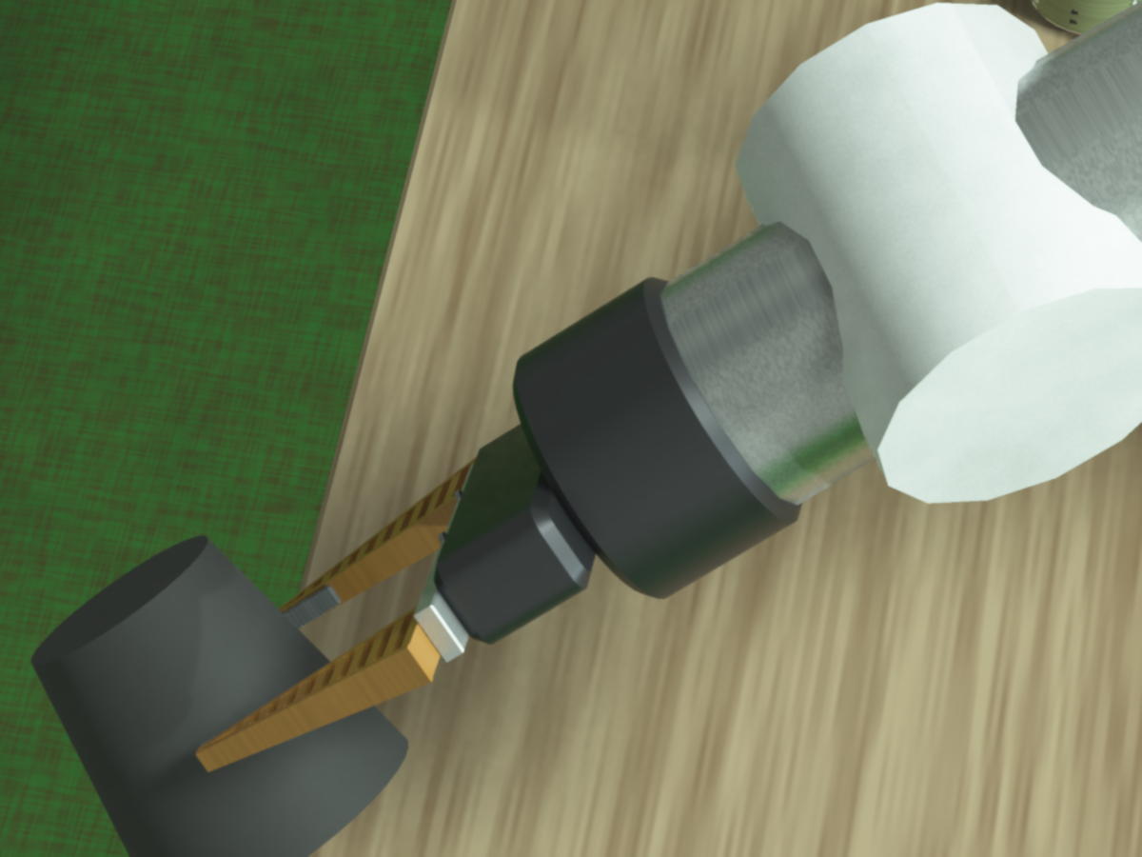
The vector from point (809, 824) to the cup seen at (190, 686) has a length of 0.25 m.
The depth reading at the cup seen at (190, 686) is 0.98 m.
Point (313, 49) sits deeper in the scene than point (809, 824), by 1.36 m.
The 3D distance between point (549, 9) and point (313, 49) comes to 1.20 m.
